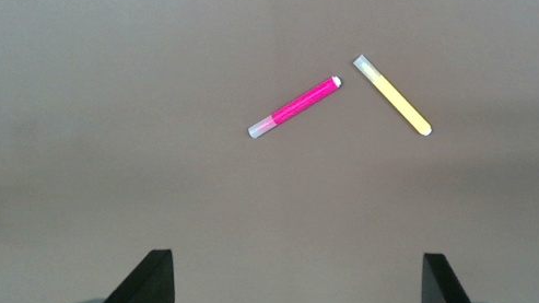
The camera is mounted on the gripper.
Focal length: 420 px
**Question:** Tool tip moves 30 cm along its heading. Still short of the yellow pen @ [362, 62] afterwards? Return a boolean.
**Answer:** true

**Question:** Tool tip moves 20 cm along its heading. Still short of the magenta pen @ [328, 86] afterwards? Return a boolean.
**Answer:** true

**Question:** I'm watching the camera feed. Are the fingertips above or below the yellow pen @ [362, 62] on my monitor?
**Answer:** below

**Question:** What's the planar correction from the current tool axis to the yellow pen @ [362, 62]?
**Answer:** right 5.5 cm; up 7.3 cm

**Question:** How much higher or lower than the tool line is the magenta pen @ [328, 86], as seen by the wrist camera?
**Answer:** up 4.3 cm

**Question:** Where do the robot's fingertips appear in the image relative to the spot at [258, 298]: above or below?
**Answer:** above

